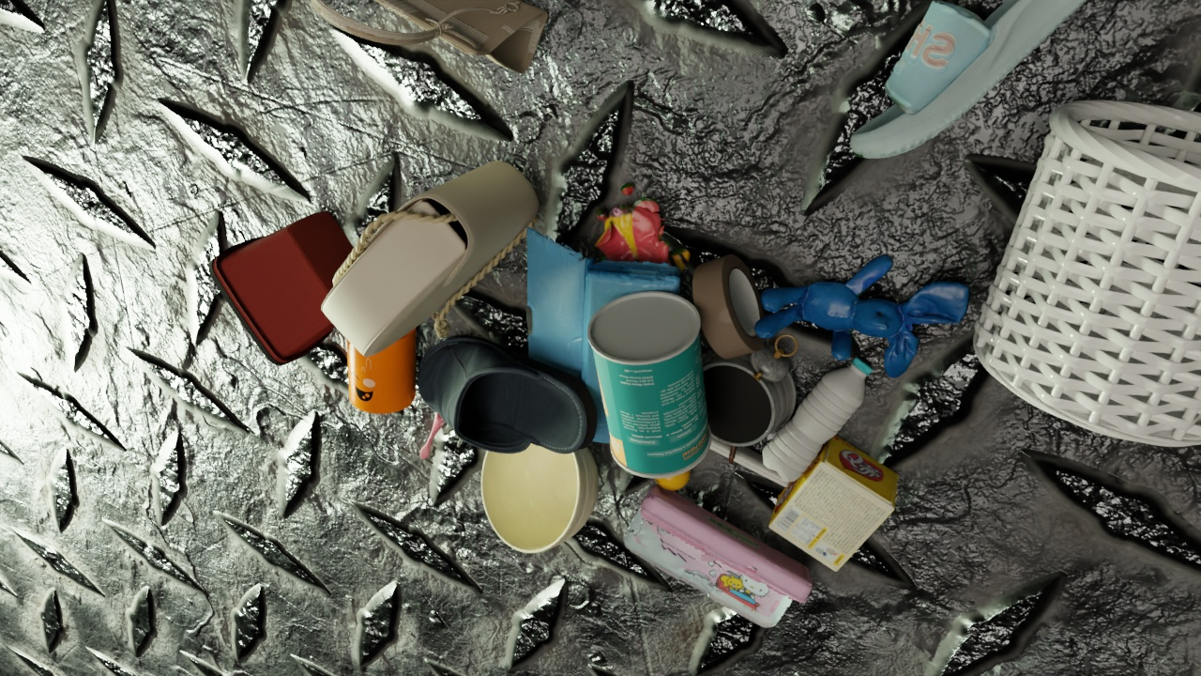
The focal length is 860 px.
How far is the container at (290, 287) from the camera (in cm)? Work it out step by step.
Endpoints: (237, 315), (352, 246)
True size: about 15.7 cm
Size in the image = sqrt((352 - 237)^2 + (315 - 246)^2) = 134 px
Depth = focal length * true size / size in the image = 860 * 15.7 / 134 = 100.8 cm
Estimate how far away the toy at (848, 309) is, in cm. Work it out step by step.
Endpoints: (755, 332), (969, 291)
True size: about 19.7 cm
Size in the image = sqrt((969 - 755)^2 + (332 - 291)^2) = 218 px
Depth = focal length * true size / size in the image = 860 * 19.7 / 218 = 77.7 cm
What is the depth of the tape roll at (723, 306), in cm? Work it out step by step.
Endpoints: (714, 259), (743, 355)
True size: about 9.4 cm
Size in the image = sqrt((743 - 714)^2 + (355 - 259)^2) = 100 px
Depth = focal length * true size / size in the image = 860 * 9.4 / 100 = 80.8 cm
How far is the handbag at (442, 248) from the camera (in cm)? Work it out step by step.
Endpoints: (335, 330), (523, 174)
True size: about 23.7 cm
Size in the image = sqrt((523 - 335)^2 + (330 - 174)^2) = 244 px
Depth = focal length * true size / size in the image = 860 * 23.7 / 244 = 83.5 cm
